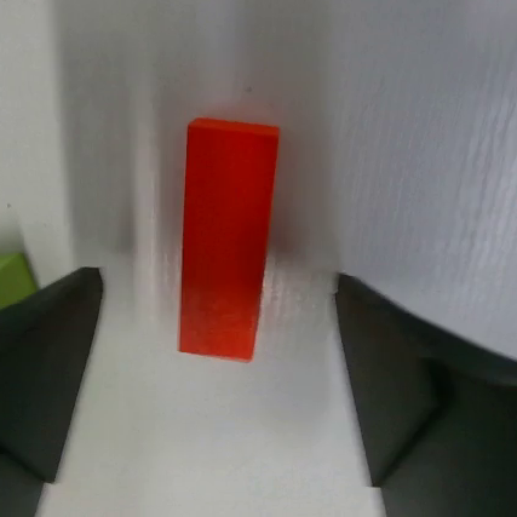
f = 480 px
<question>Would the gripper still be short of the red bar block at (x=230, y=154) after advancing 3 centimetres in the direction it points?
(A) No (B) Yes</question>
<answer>A</answer>
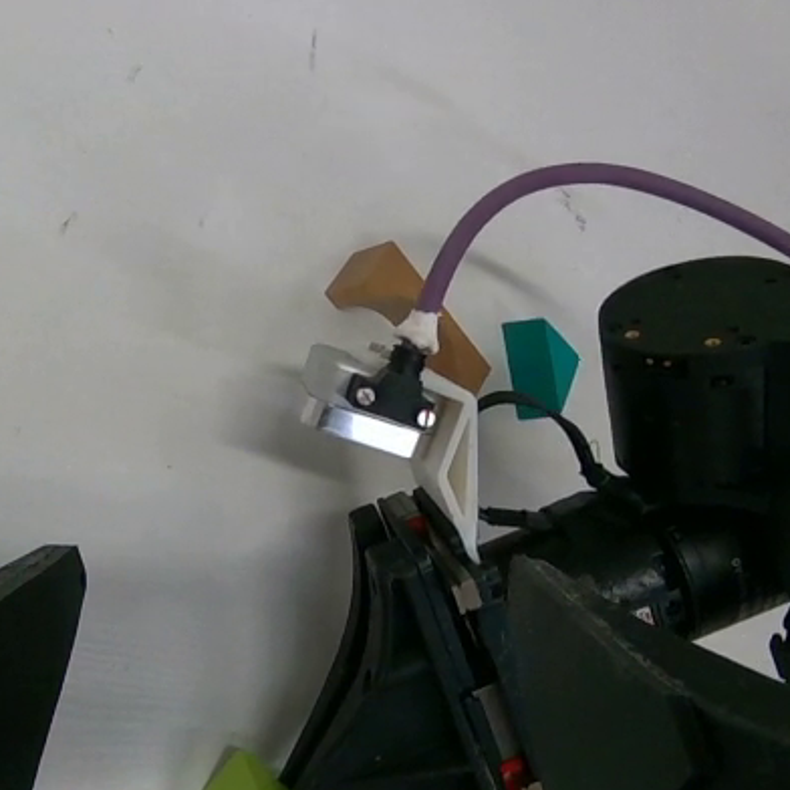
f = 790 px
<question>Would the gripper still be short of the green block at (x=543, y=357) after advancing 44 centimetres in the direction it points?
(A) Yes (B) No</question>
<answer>B</answer>
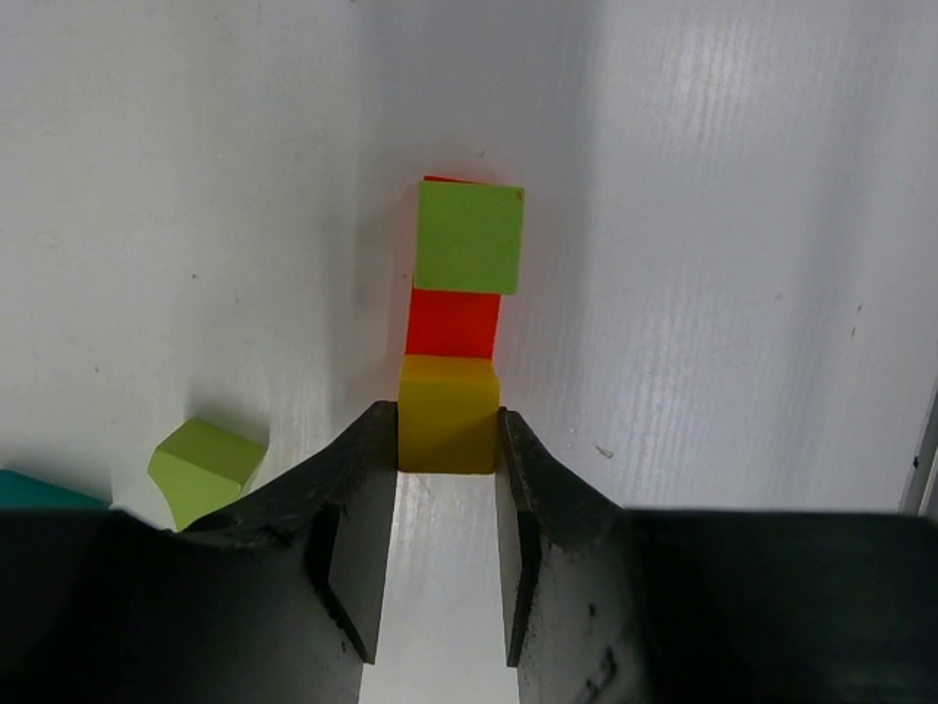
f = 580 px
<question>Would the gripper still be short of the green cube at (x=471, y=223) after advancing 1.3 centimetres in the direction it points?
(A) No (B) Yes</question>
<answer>B</answer>
